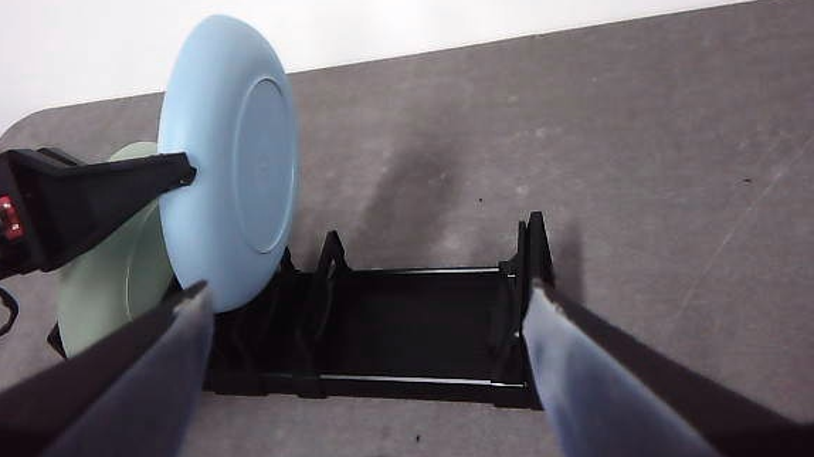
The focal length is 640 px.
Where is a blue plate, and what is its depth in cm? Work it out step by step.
Location: (229, 118)
Opposite edges: (227, 17), (227, 310)
Span in the image = 310 - 17 = 293 px
Actual span ≈ 18.1 cm
Distance = focal length * actual span / span in the image = 640 * 18.1 / 293 = 39.5 cm
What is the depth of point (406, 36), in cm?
85.2
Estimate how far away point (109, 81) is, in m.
0.998
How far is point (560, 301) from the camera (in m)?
0.120
